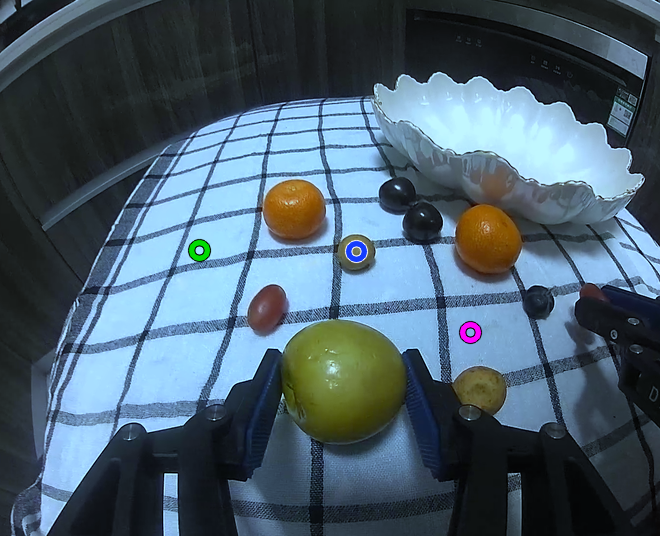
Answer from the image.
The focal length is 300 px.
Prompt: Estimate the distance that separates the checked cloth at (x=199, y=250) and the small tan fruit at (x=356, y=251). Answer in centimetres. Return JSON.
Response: {"estimate_cm": 11.8}

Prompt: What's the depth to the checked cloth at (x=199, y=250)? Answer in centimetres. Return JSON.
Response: {"estimate_cm": 21.1}

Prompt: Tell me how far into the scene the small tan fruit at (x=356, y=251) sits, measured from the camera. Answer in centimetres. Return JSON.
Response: {"estimate_cm": 18.0}

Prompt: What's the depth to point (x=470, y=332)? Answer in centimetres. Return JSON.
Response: {"estimate_cm": 15.2}

